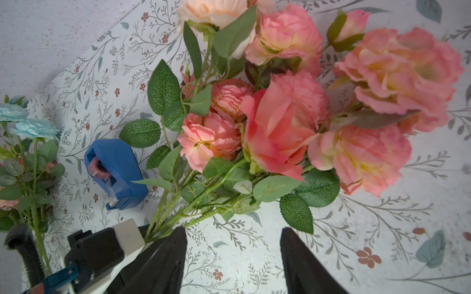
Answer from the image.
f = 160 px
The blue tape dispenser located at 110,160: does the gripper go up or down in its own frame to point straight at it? Down
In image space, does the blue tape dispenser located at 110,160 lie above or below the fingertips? Above
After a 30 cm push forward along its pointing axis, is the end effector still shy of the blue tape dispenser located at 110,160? No
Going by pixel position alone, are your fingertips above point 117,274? Yes
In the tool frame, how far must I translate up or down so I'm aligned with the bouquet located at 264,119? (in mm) Up 46 mm
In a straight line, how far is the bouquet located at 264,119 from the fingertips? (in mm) ~80 mm
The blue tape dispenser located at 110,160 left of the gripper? Yes
